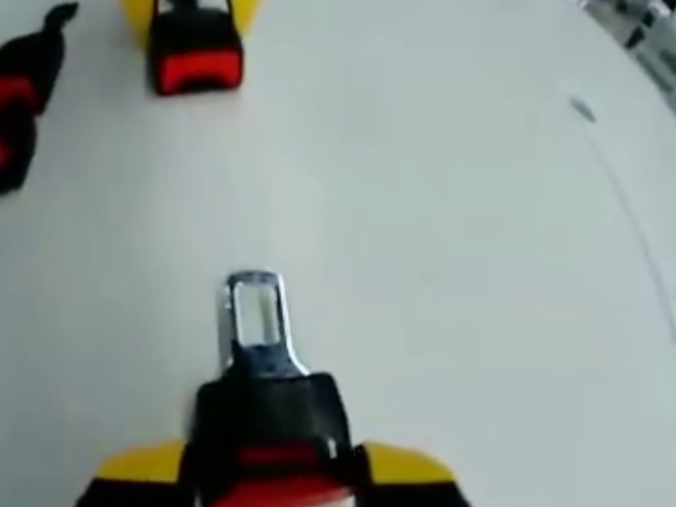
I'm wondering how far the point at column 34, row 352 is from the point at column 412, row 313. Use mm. The distance is about 167 mm.
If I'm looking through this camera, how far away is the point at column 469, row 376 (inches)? I'd estimate 6.8 in.
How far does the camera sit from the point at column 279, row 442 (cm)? The camera is 10.7 cm from the point at column 279, row 442.
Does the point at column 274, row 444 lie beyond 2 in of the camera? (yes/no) Yes
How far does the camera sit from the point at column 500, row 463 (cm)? It's about 15.8 cm away.
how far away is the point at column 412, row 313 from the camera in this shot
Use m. The camera is 0.179 m from the point at column 412, row 313.
